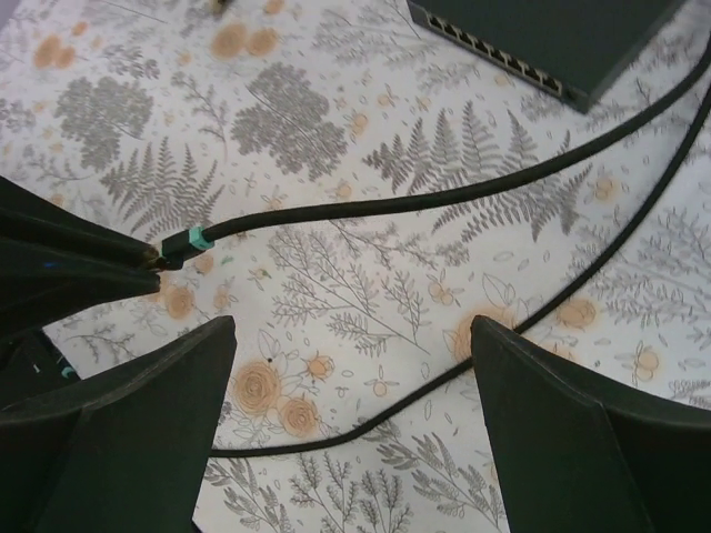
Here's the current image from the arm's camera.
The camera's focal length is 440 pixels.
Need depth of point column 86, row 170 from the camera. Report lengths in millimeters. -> ~453 mm
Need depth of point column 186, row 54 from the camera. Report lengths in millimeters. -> ~437 mm
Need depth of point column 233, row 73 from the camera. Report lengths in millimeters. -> ~407 mm
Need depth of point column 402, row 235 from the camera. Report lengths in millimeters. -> ~313 mm
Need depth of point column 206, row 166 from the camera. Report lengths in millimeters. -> ~395 mm
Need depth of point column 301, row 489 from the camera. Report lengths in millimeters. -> ~300 mm
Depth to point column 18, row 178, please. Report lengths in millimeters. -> ~493 mm
